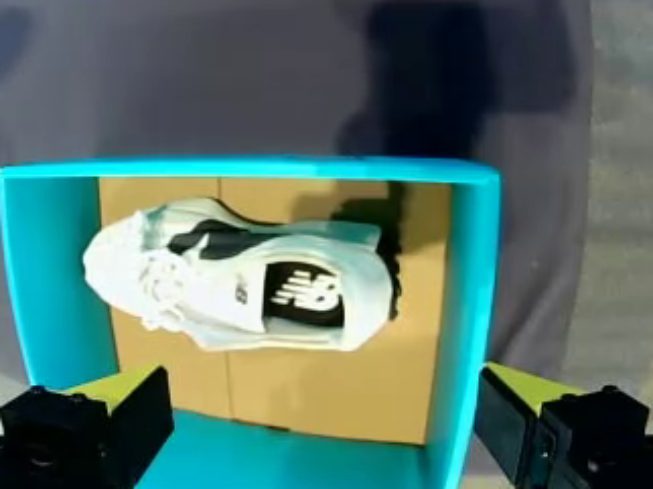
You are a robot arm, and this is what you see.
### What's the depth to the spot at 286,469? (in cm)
38.1

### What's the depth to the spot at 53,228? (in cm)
34.7

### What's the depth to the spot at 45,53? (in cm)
39.2

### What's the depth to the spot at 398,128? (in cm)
35.3

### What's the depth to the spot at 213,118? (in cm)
37.7

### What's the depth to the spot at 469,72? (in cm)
33.2

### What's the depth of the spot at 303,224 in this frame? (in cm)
36.6

